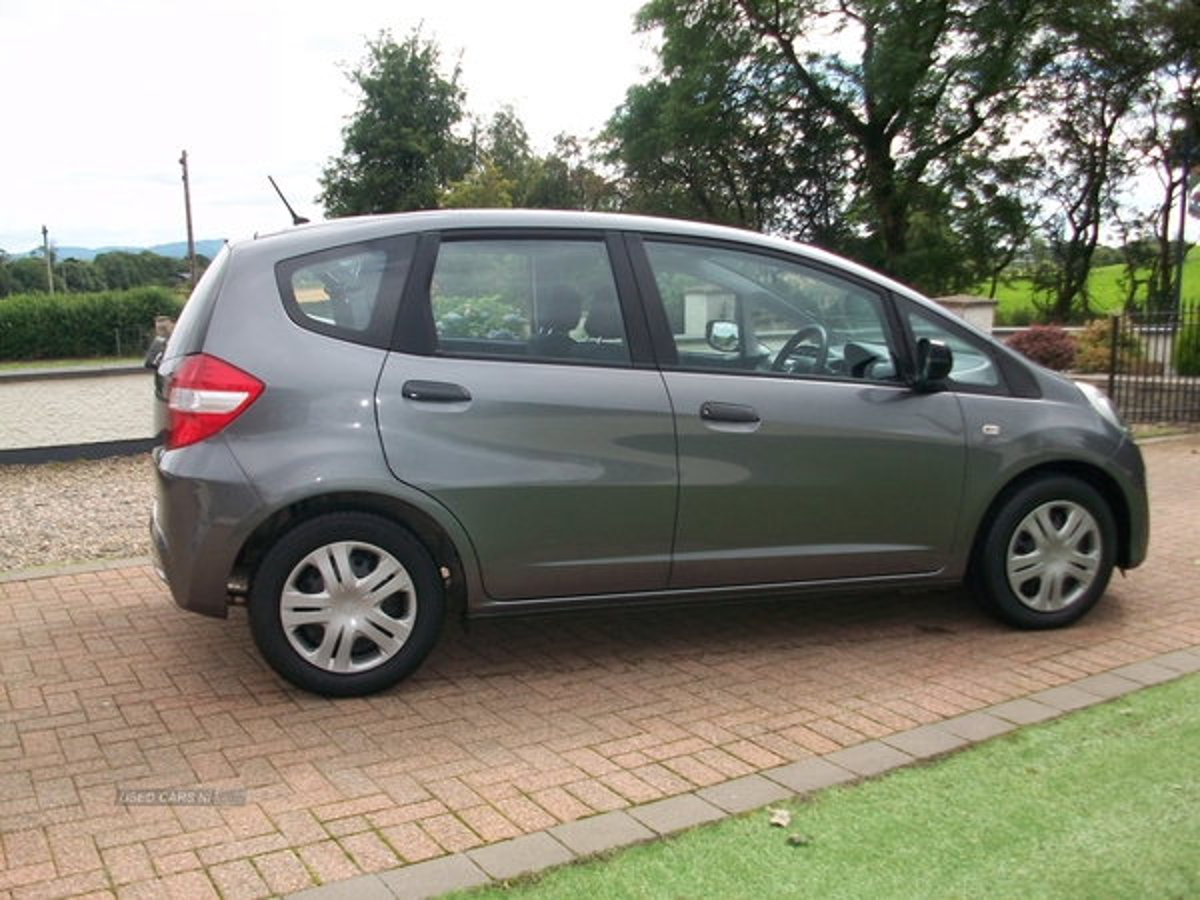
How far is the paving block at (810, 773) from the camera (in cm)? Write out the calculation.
Opposite edges: (766, 772), (855, 778)
Physical size ~ 28.5 cm
Size in pixels = sqrt((855 - 766)**2 + (778 - 772)**2) = 89 px
Focal length ~ 1190 px
Distance from the camera = focal length * physical size / size in pixels = 1190 * 28.5 / 89 = 381.1 cm
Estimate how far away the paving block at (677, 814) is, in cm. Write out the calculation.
Opposite edges: (629, 810), (725, 814)
Physical size ~ 28.4 cm
Size in pixels = sqrt((725 - 629)**2 + (814 - 810)**2) = 96 px
Distance from the camera = focal length * physical size / size in pixels = 1190 * 28.4 / 96 = 352.0 cm
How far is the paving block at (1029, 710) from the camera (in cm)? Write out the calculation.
Opposite edges: (988, 711), (1060, 712)
Physical size ~ 26.4 cm
Size in pixels = sqrt((1060 - 988)**2 + (712 - 711)**2) = 72 px
Distance from the camera = focal length * physical size / size in pixels = 1190 * 26.4 / 72 = 436.3 cm
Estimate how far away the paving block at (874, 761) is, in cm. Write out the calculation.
Opposite edges: (826, 757), (913, 761)
Physical size ~ 28.8 cm
Size in pixels = sqrt((913 - 826)**2 + (761 - 757)**2) = 87 px
Distance from the camera = focal length * physical size / size in pixels = 1190 * 28.8 / 87 = 393.9 cm
